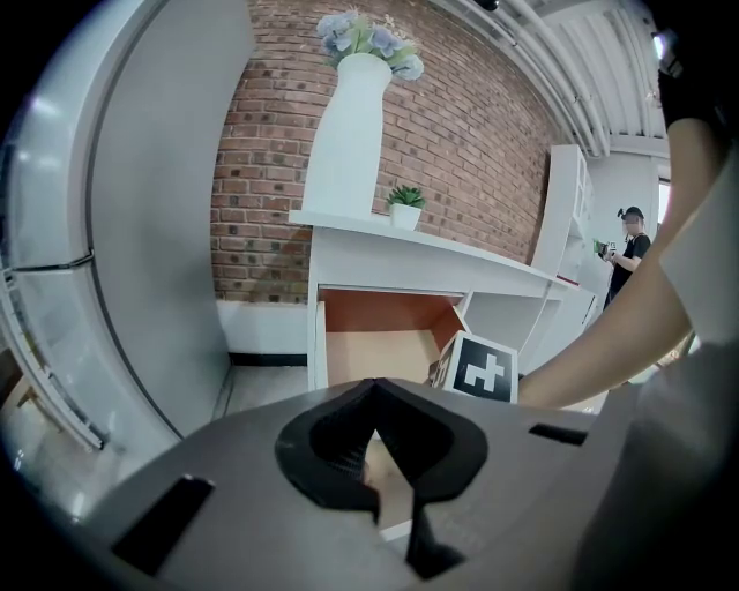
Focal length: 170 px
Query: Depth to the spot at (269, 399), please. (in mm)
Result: 666 mm
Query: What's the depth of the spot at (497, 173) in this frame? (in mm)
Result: 856 mm
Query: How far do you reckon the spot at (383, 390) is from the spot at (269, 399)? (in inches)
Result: 34.0 in
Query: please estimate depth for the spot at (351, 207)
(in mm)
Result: 190 mm
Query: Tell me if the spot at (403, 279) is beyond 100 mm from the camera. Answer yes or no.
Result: Yes
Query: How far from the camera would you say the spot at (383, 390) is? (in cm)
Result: 9.1 cm
